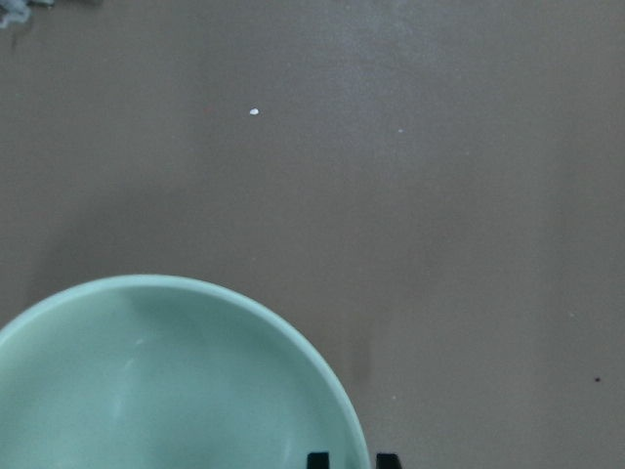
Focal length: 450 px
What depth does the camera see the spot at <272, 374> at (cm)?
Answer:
18.8 cm
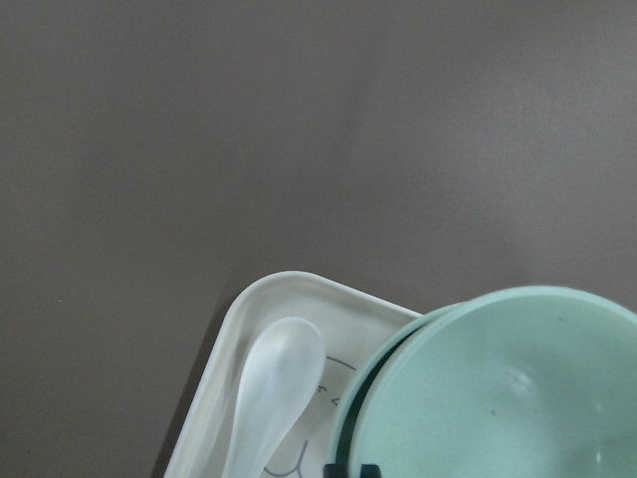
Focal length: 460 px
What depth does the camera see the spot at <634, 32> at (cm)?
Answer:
26.8 cm
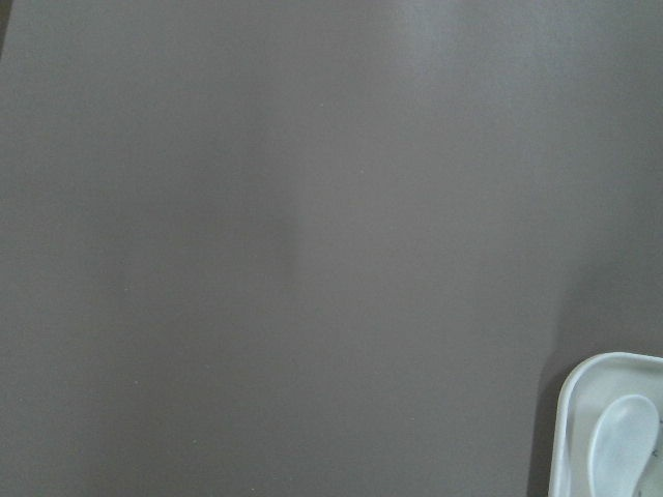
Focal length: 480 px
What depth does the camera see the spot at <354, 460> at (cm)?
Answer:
26.9 cm
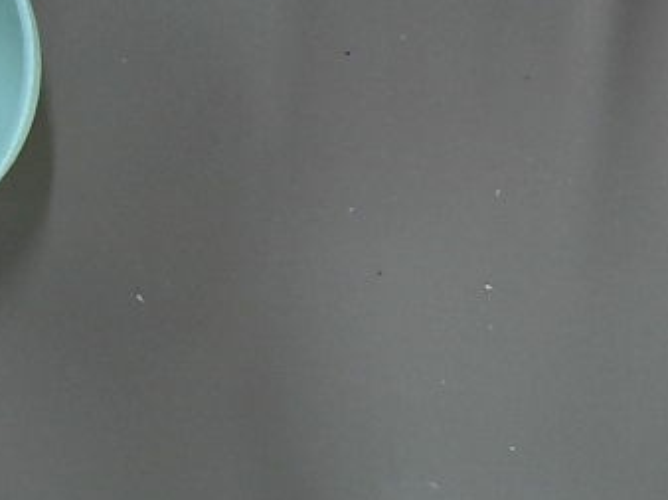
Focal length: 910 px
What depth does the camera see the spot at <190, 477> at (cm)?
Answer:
36.3 cm
